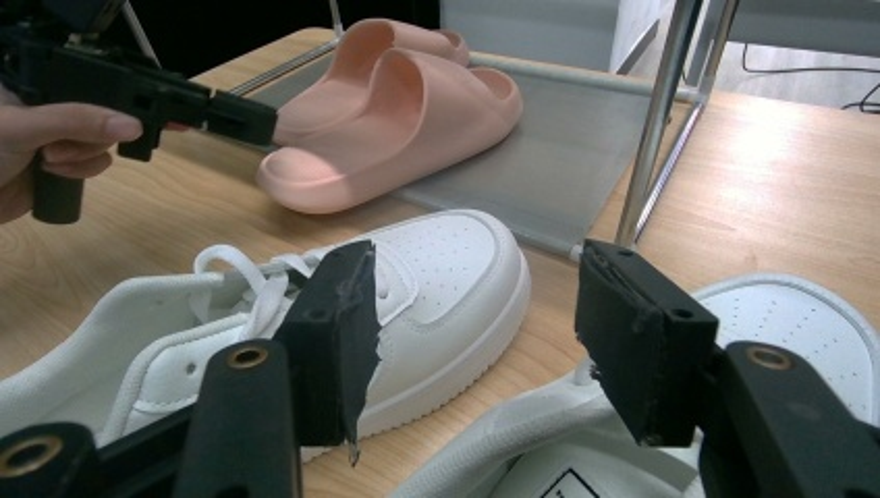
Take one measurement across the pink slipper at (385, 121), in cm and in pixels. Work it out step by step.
True size ≈ 23.1 cm
Edge pixels: (257, 176), (502, 72)
Size in pixels = sqrt((502 - 257)^2 + (176 - 72)^2) = 266 px
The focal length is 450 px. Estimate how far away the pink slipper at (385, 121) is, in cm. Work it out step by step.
Depth = focal length * true size / size in pixels = 450 * 23.1 / 266 = 39.1 cm
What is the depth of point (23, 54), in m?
0.220
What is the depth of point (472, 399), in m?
0.234
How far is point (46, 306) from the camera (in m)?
0.311
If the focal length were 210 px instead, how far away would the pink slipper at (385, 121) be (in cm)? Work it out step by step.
Depth = focal length * true size / size in pixels = 210 * 23.1 / 266 = 18.2 cm
